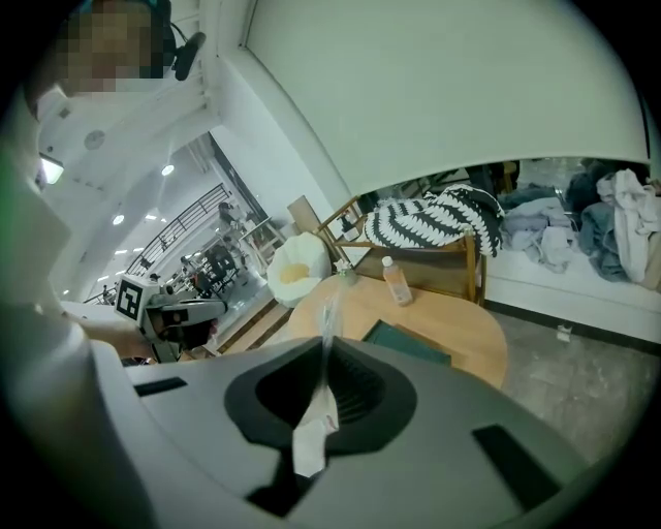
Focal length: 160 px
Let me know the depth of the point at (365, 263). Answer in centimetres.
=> 97.6cm
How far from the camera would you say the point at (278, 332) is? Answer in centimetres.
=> 168.1cm
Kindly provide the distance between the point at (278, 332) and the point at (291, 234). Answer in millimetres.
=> 1388mm
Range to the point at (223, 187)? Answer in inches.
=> 213.0in
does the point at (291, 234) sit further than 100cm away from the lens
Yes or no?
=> yes
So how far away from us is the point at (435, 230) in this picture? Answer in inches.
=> 15.0in
